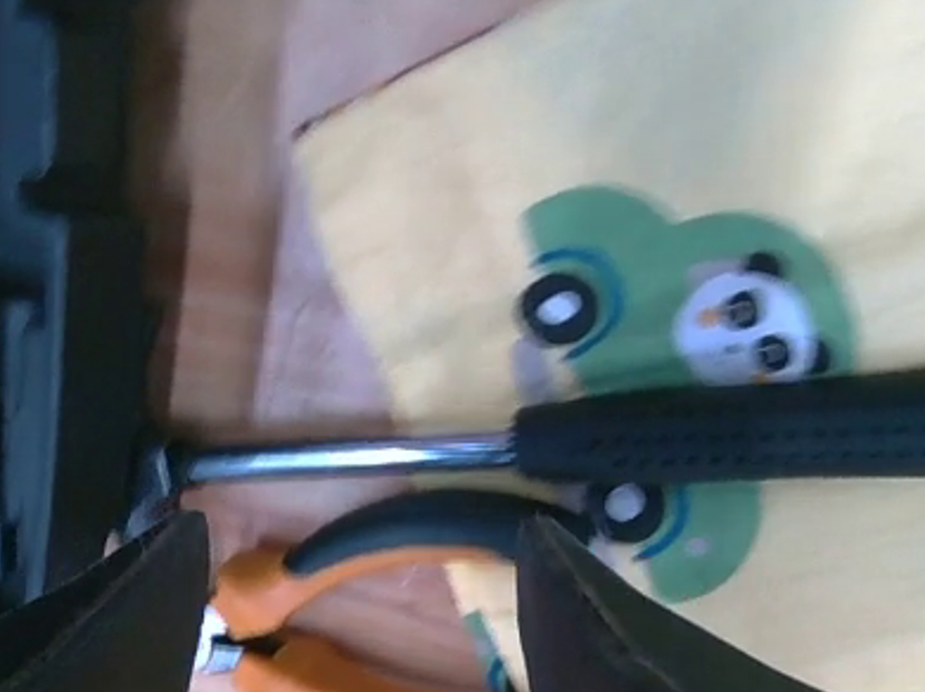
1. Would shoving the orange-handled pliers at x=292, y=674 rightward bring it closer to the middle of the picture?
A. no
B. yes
B
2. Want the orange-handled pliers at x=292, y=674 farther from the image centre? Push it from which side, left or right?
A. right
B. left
A
